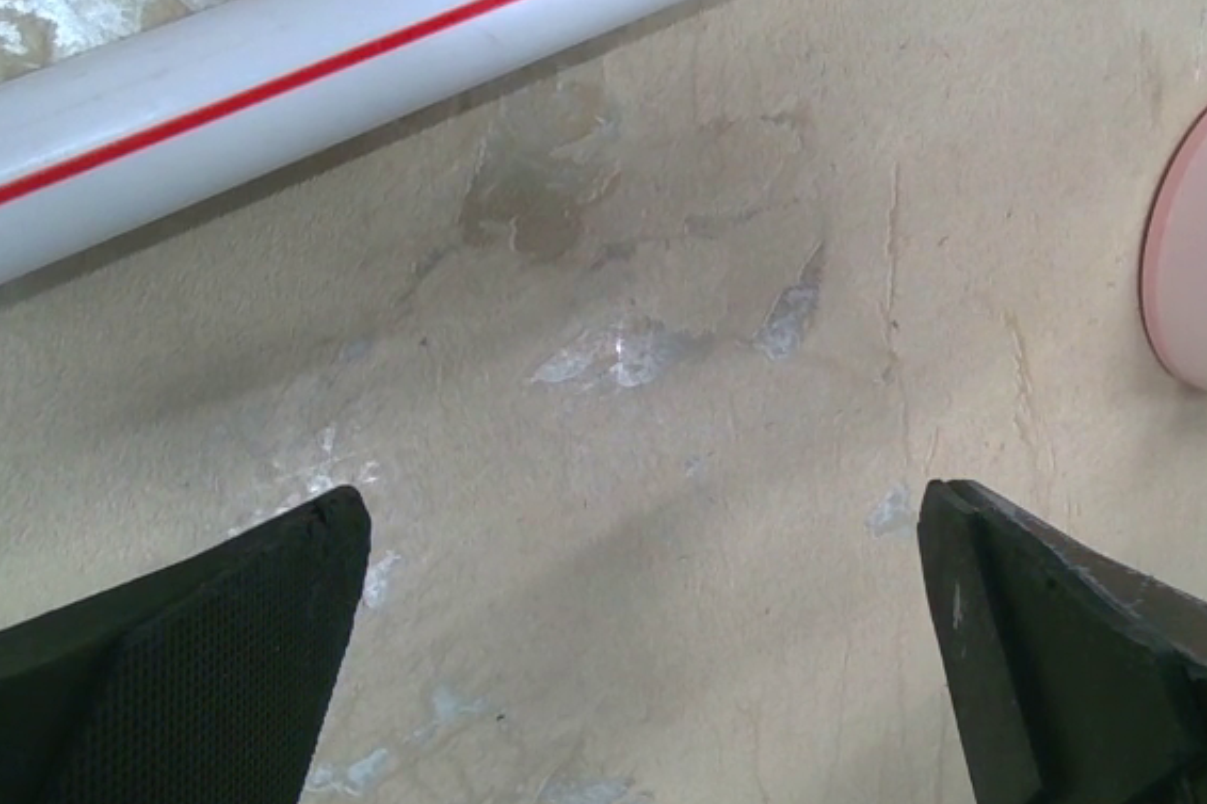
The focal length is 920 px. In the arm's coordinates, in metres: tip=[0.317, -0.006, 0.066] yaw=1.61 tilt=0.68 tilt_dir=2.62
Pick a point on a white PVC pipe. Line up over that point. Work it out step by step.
White PVC pipe: pixel (5, 178)
Going straight down, the gripper lands at: (563, 389)
Gap right in the picture ≈ -0.085 m
Gap up in the picture ≈ 0.051 m
Picture right, in the arm's axes = (cos(yaw), sin(yaw)) = (cos(1.61), sin(1.61)) = (-0.039, 0.999)
Picture up, in the arm's axes = (-sin(yaw), cos(yaw)) = (-0.999, -0.039)
Move = gap right × picture right + gap up × picture up = -0.085 × (-0.039, 0.999) + 0.051 × (-0.999, -0.039) = (-0.048, -0.087) m
New position = tip + move = (0.317, -0.006) + (-0.048, -0.087) = (0.269, -0.093) m
Distance to move = √((-0.048)² + (-0.087)²) = 0.099 m
Lined up before the move (within 0.02 m)? 0.099 ≥ 0.02, so no
